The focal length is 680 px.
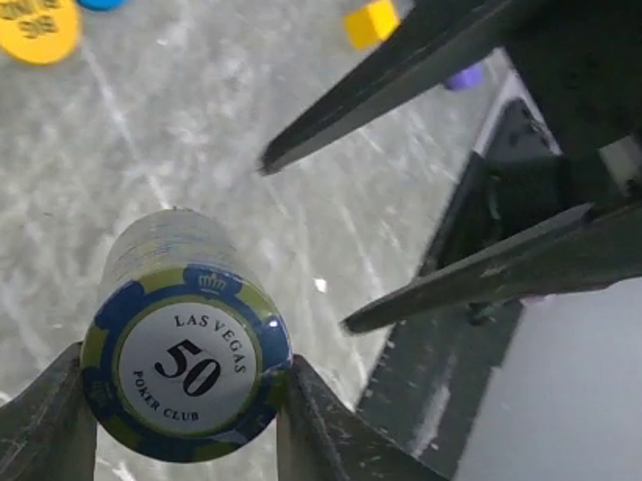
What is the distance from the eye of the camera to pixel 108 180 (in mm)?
353

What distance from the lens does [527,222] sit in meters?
0.557

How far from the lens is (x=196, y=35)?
40.5cm

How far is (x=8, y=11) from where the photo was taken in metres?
0.320

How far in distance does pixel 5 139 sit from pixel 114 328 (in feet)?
0.784

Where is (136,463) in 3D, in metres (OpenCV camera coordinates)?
(-0.098, 0.119, 0.344)

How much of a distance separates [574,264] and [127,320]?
0.092 m

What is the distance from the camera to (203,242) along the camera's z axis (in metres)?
0.144

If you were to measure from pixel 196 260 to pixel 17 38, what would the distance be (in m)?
0.257

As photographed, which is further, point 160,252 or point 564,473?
point 564,473

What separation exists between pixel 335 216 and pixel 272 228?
2.26 inches

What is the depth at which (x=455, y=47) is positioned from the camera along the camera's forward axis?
0.526 ft

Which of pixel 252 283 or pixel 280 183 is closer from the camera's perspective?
pixel 252 283

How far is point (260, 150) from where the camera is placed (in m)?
0.430

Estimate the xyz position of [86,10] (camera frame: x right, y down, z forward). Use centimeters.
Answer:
(-12.6, -12.4, 35.6)

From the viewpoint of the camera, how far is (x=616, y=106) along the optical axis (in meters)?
0.175

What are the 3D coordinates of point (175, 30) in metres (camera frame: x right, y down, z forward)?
(-0.086, -0.123, 0.396)

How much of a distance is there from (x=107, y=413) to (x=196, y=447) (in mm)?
18

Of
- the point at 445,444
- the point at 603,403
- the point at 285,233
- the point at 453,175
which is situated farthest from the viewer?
the point at 603,403

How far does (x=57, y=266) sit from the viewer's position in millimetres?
326

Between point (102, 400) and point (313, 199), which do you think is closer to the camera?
point (102, 400)

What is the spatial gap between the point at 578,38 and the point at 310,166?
0.293 meters

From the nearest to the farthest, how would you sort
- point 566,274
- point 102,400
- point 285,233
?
point 102,400
point 566,274
point 285,233
